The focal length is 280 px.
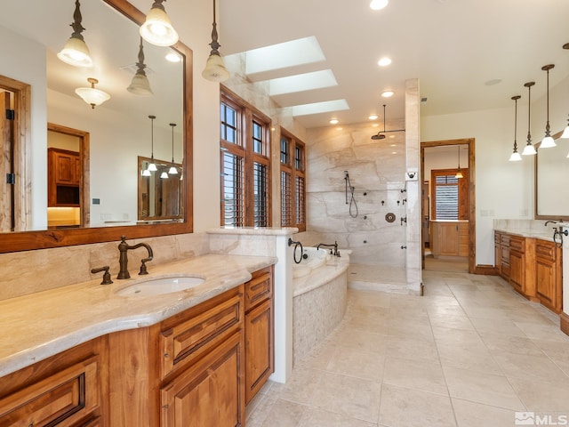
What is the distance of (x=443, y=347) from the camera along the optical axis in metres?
2.53

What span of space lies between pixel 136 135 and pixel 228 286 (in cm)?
116

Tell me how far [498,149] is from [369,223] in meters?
2.72

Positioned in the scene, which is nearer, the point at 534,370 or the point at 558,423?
the point at 558,423

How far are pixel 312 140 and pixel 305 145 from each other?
0.20 metres

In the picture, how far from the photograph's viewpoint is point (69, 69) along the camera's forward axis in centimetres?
136

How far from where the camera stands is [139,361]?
0.94 meters

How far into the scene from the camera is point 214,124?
246cm

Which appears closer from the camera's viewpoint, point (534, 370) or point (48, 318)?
point (48, 318)

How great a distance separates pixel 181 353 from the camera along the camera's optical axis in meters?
1.08

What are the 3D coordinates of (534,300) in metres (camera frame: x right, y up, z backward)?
(3.38, -1.17, -3.74)

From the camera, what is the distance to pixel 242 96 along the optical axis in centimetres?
376

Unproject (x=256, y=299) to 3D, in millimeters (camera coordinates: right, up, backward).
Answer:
(-178, -546, -1760)

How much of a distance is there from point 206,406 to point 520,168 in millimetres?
6273

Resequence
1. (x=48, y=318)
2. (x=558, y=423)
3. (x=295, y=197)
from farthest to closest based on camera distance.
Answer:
(x=295, y=197)
(x=558, y=423)
(x=48, y=318)

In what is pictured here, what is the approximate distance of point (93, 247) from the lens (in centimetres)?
145

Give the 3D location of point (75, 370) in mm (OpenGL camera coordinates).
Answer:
(-597, -448, -789)

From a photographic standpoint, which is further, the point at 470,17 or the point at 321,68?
the point at 321,68

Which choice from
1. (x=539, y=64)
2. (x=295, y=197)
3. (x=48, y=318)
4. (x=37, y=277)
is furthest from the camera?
(x=295, y=197)

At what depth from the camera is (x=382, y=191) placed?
5781mm

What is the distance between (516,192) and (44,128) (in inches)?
259

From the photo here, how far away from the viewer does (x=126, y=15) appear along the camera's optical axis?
1685 mm

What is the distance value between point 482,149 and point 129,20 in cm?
591
